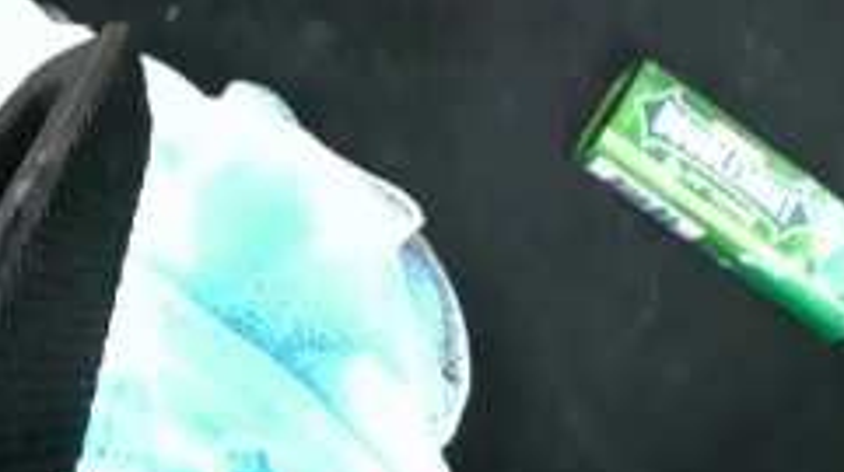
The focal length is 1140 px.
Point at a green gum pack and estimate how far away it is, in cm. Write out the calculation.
Pixel: (740, 197)
Opposite edges: (706, 251), (777, 151)
Apparent span = sqrt((777 - 706)^2 + (251 - 151)^2) = 123 px
Real span ≈ 3.0 cm
Depth = focal length * real span / apparent span = 1140 * 3.0 / 123 = 27.8 cm
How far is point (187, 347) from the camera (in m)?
0.147
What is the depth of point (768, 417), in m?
0.276
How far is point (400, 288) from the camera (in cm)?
17.1
